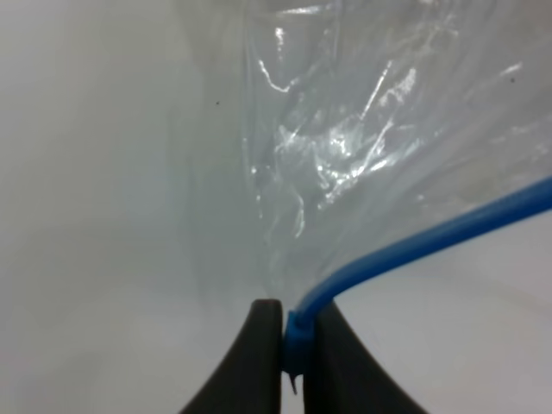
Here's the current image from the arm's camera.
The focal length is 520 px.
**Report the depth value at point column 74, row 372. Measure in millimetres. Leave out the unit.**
215

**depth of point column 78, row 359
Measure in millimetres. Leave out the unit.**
215

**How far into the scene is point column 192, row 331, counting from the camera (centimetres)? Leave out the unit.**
19.6

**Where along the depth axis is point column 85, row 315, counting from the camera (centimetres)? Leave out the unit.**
21.6

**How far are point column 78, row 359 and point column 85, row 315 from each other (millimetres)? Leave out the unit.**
18

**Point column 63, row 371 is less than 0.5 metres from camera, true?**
Yep.

